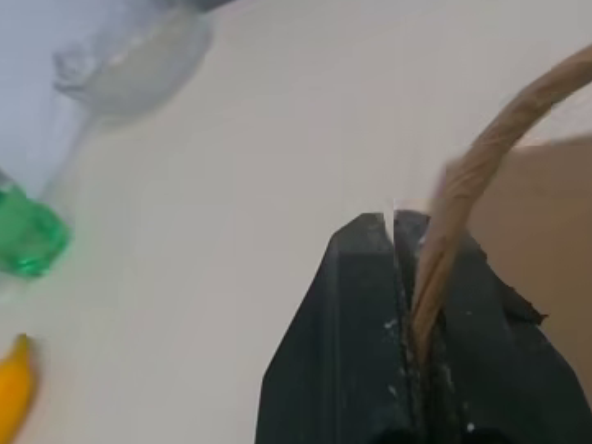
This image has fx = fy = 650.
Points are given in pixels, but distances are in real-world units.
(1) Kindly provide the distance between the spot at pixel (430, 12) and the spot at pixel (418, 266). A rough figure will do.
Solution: around 17 inches
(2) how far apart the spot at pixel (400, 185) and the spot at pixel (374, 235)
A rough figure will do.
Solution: around 12 inches
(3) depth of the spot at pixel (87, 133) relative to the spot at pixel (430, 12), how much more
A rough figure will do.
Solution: around 8 inches
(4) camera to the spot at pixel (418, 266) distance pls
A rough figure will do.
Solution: around 3 inches
